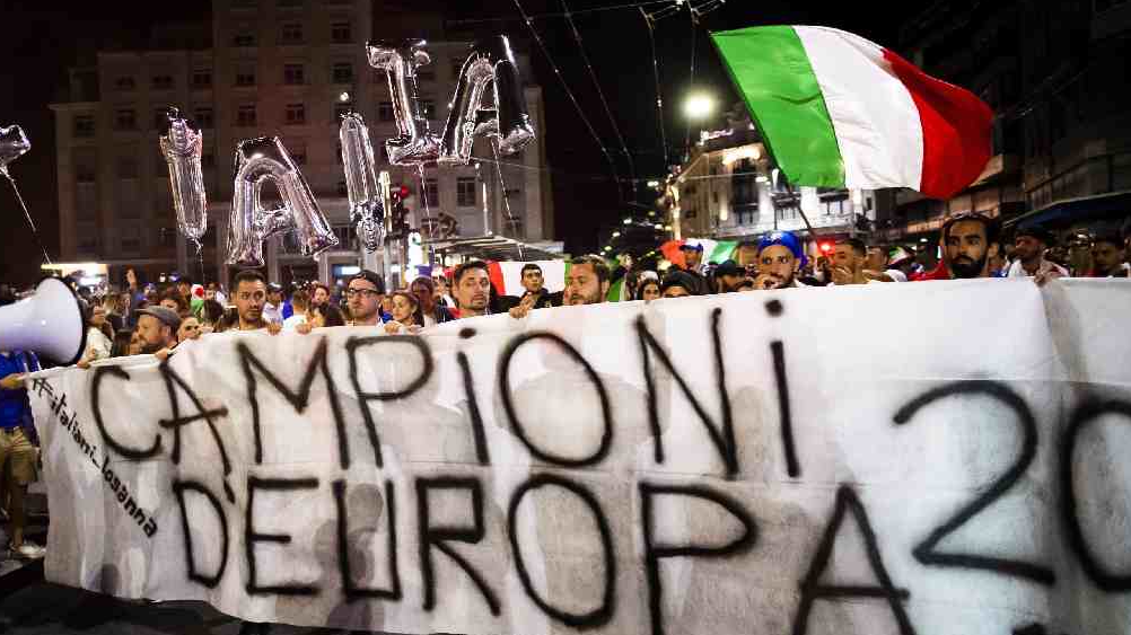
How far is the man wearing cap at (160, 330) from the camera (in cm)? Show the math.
Opposite edges: (156, 305), (156, 353)
True size ≈ 30.0 cm
Size in the image = 353 − 305 = 48 px
Focal length ≈ 830 px
Distance from the camera = focal length × true size / size in the image = 830 × 30.0 / 48 = 518.8 cm
